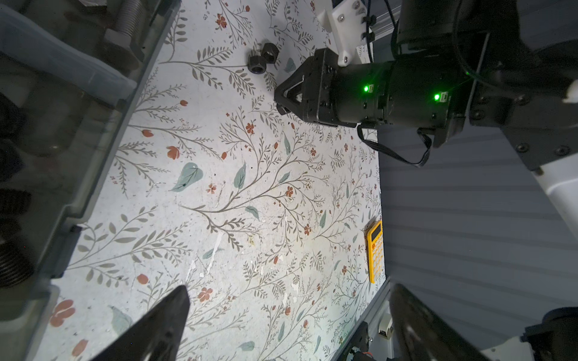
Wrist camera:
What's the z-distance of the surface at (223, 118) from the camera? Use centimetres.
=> About 23.0 centimetres
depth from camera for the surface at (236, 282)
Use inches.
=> About 9.4 inches
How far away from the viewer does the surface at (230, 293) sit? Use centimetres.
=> About 23.2 centimetres
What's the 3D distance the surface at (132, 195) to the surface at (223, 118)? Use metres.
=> About 0.115 metres
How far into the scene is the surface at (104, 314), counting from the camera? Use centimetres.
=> About 15.2 centimetres
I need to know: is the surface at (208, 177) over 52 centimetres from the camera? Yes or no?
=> No
